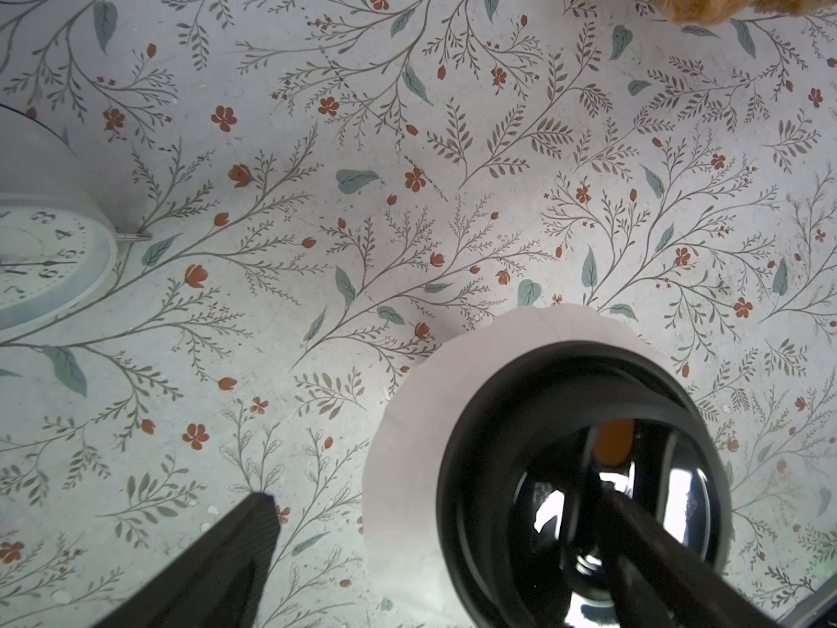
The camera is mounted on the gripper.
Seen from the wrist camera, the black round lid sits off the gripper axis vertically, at 1 inch up.
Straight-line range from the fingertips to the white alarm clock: 10 inches.
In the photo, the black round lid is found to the right of the gripper.
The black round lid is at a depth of 3 inches.
